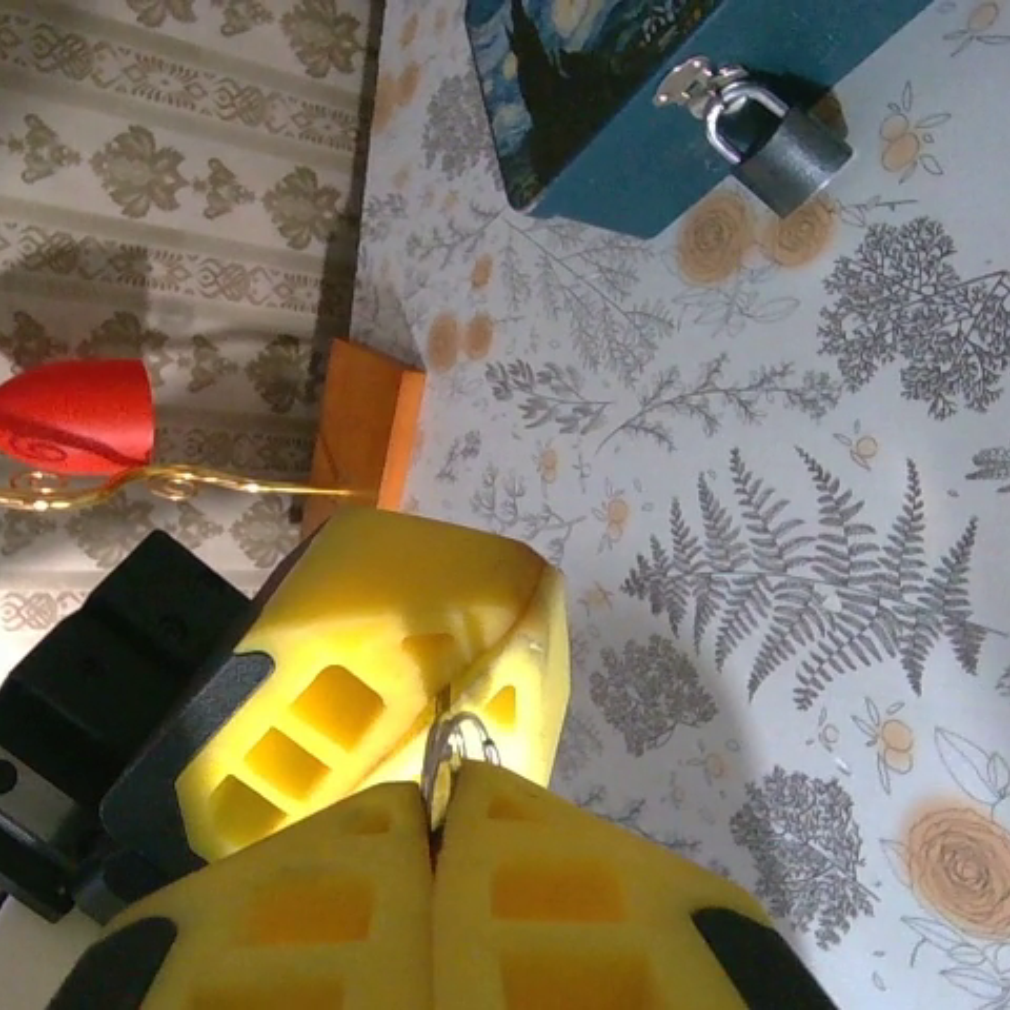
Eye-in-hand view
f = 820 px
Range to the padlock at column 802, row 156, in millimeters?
approx. 293 mm
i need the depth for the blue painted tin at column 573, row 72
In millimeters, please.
approx. 318 mm
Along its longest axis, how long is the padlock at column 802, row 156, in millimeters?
approx. 52 mm
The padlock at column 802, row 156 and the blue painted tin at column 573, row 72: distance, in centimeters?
approx. 9.3 cm
